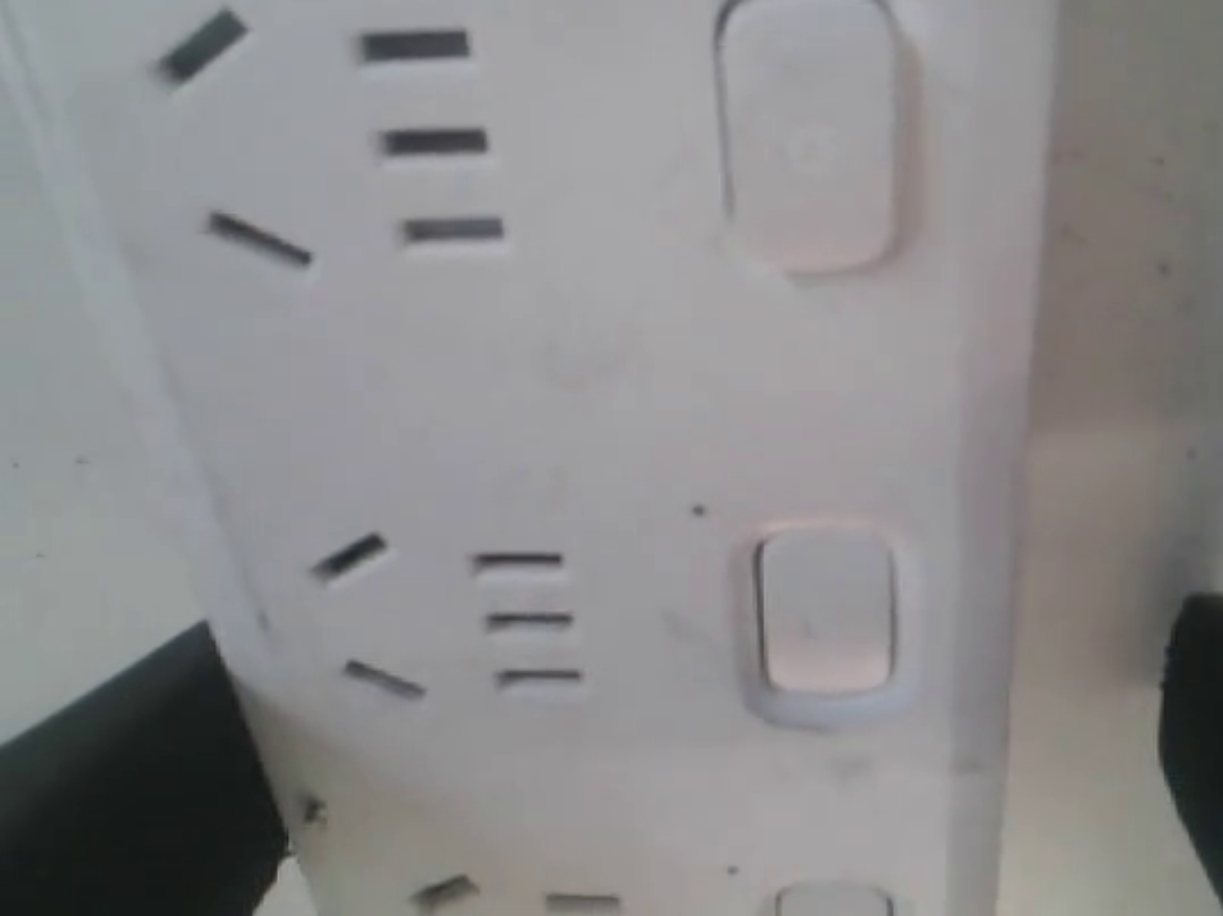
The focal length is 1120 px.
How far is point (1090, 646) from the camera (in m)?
0.129
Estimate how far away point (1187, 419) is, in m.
0.114
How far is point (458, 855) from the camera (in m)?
0.107
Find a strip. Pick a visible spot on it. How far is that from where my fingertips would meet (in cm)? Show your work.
Where the fingertips would meet: pixel (738, 675), depth ≈ 12.0 cm
Strip: pixel (594, 403), depth ≈ 8.2 cm
Forward = object depth - fingertip depth = 8.2 - 12.0 = -3.8 cm
Right of the fingertips ≈ -1.1 cm
Down from the fingertips ≈ -3.0 cm
Distance = √(forward² + right² + down²) = √((-3.8)² + (-1.1)² + (-3.0)²) = 5.0 cm
